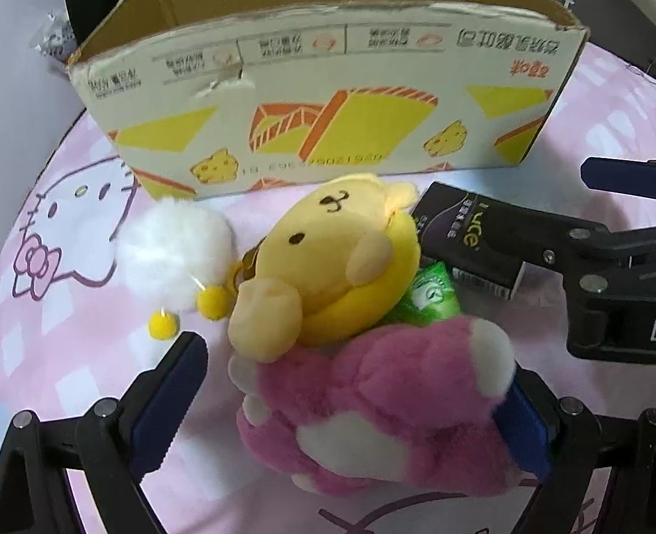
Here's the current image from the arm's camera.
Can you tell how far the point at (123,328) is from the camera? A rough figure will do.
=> Around 0.17 m.
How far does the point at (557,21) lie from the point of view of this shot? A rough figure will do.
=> The camera is 0.11 m from the point at (557,21).
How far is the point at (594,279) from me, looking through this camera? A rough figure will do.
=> 0.06 m, roughly.
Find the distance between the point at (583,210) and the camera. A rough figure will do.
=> I'd estimate 0.18 m.
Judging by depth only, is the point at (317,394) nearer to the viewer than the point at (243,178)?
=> yes
